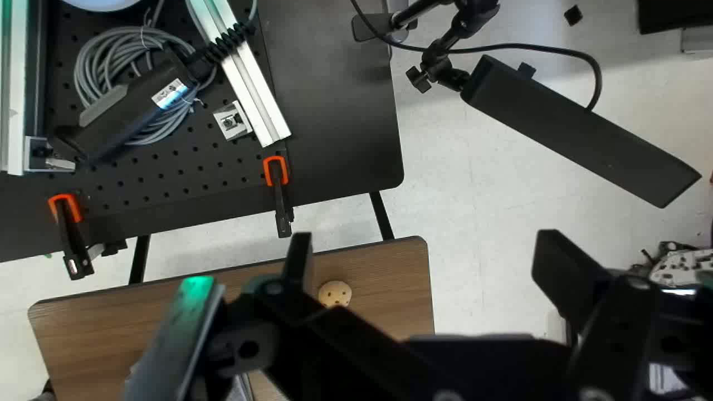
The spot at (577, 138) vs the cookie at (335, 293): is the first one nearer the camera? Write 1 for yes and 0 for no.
1
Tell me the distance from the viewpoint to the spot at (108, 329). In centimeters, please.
Estimated at 64.0 cm.
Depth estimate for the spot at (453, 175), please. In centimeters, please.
The depth is 143.7 cm.
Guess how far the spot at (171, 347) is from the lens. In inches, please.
Estimated at 3.5 in.
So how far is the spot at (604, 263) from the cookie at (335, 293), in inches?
Best guess: 54.9 in.
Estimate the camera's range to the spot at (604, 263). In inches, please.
I'd estimate 63.1 in.
